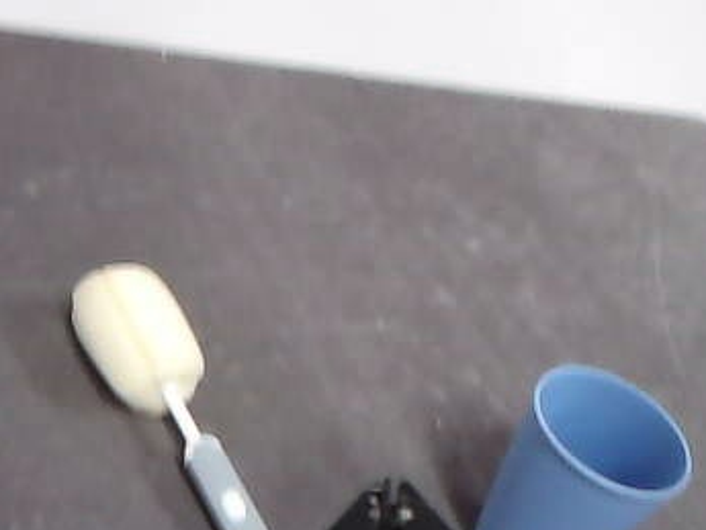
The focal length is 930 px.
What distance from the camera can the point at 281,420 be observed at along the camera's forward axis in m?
0.53

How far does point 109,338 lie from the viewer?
1.535 feet

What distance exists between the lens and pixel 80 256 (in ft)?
1.91

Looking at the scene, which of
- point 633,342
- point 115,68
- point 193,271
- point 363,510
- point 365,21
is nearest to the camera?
point 363,510

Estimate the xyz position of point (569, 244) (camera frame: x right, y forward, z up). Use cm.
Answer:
(19.0, 80.9, 1.8)

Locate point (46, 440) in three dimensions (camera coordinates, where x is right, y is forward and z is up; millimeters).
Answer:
(-151, 460, -87)

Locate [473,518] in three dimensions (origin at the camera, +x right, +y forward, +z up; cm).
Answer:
(6.8, 51.4, -14.3)

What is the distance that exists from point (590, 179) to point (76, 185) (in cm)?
52.0

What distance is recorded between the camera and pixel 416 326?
0.64 meters

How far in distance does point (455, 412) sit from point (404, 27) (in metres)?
0.47

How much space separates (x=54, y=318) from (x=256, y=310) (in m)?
0.13

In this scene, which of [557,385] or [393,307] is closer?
[557,385]

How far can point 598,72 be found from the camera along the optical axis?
1.07 m

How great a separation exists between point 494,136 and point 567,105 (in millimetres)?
182

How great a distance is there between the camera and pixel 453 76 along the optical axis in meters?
0.99

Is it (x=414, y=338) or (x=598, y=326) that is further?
(x=598, y=326)

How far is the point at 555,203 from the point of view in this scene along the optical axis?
862 mm

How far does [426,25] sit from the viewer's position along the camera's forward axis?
93.2 centimetres

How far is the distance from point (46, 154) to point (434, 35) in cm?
43.9

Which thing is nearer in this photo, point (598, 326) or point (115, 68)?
point (598, 326)

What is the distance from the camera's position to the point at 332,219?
2.341 feet

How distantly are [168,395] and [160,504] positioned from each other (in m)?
0.06

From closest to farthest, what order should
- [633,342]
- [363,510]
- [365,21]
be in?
[363,510] → [633,342] → [365,21]
